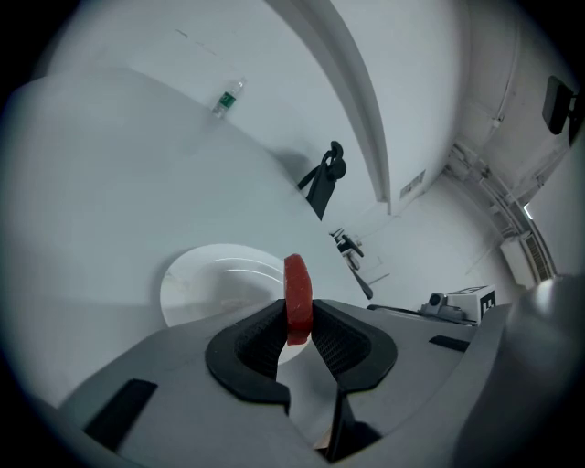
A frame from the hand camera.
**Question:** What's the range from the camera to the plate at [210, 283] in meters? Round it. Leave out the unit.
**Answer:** 0.10

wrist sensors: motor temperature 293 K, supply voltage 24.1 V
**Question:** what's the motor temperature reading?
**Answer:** 293 K

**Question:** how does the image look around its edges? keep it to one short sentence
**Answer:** the corners are dark and the view is curved, like a fisheye lens.

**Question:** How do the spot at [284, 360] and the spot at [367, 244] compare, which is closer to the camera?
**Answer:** spot at [284, 360]

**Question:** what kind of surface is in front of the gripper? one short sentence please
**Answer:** it's a smooth, plain white tabletop.

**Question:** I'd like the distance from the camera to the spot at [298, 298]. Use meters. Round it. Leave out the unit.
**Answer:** 0.09

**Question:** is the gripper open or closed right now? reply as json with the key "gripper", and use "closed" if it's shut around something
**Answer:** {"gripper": "closed"}

